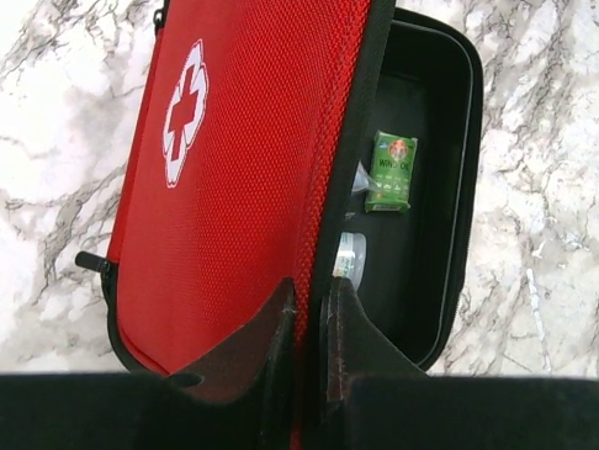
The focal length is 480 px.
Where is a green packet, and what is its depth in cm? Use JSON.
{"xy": [395, 152], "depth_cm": 38.9}
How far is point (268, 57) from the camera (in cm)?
14.9
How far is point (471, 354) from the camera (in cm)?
40.9
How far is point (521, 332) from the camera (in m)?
0.42
